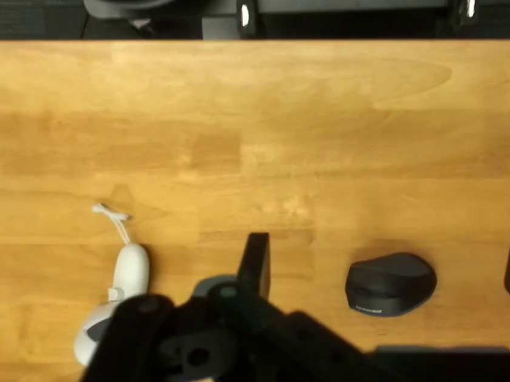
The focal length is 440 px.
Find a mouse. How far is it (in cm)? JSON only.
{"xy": [390, 280], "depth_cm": 48.9}
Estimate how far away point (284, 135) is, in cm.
49.1
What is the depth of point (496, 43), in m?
0.47
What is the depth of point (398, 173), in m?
0.50
